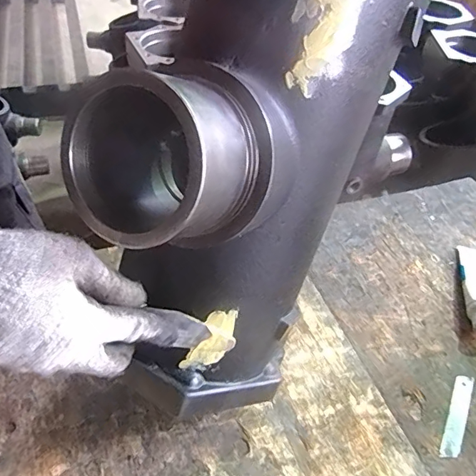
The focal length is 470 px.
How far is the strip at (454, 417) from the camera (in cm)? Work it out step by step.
Opposite edges: (466, 376), (448, 458)
Actual size ≈ 8.8 cm
Apparent size = √((466 - 448)² + (458 - 376)²) = 84 px
Depth = focal length × actual size / apparent size = 470 × 8.8 / 84 = 49.2 cm
